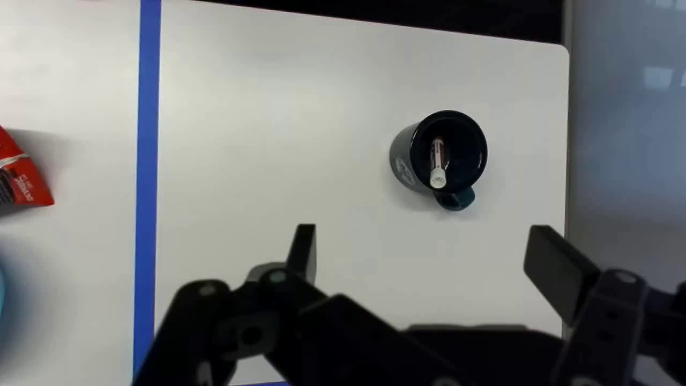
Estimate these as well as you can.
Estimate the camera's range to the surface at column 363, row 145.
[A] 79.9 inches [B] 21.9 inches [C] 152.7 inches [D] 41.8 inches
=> B
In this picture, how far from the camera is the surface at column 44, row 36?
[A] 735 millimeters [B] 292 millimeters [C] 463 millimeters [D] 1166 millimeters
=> C
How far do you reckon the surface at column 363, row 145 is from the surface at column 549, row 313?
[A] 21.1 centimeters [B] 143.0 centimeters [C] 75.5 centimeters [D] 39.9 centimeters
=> D
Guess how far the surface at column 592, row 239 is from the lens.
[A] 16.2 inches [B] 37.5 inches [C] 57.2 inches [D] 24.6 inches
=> C
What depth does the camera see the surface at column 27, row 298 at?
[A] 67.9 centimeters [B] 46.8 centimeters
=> B
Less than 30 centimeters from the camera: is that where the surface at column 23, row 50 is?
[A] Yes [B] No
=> B
